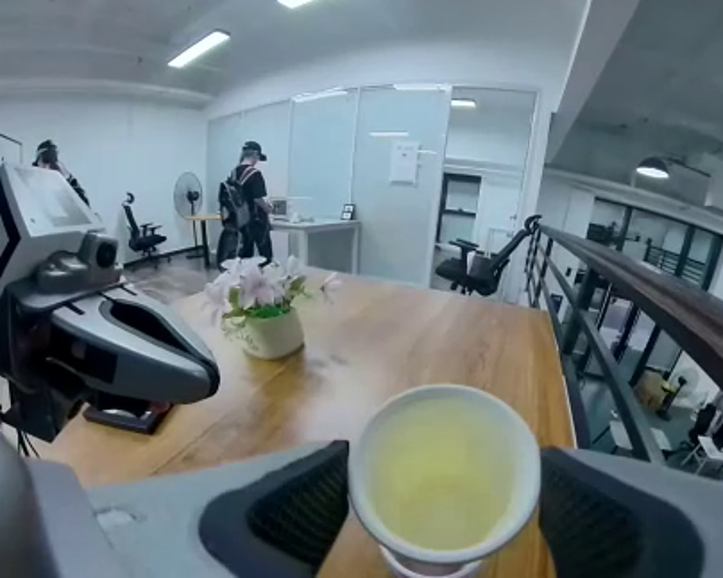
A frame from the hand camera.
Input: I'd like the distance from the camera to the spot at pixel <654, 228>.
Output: 11.3 feet
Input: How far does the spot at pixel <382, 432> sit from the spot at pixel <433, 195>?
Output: 10.4 feet
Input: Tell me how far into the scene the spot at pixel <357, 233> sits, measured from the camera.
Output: 11.7 feet
